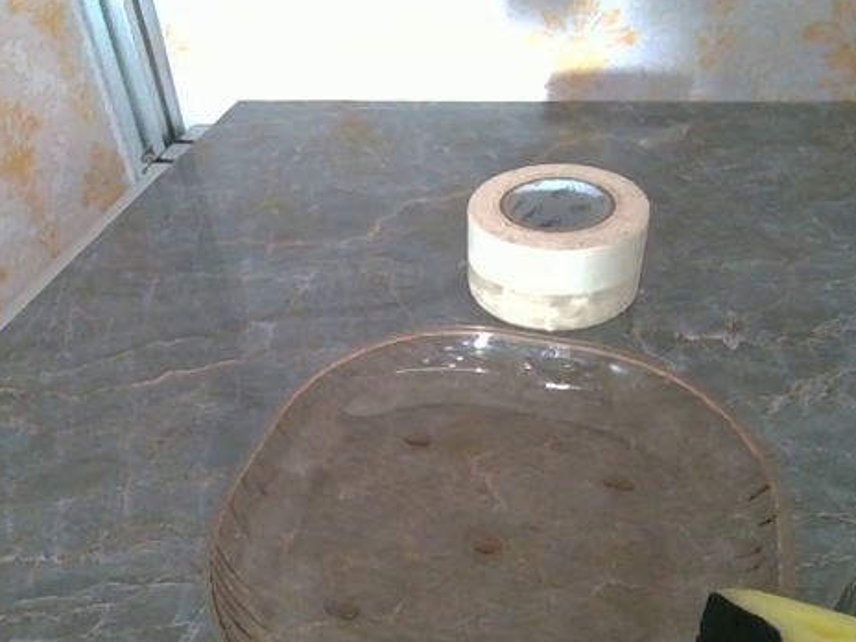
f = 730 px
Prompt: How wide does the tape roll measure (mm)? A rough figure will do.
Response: 64

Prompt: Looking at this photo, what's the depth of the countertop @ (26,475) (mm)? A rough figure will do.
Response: 254

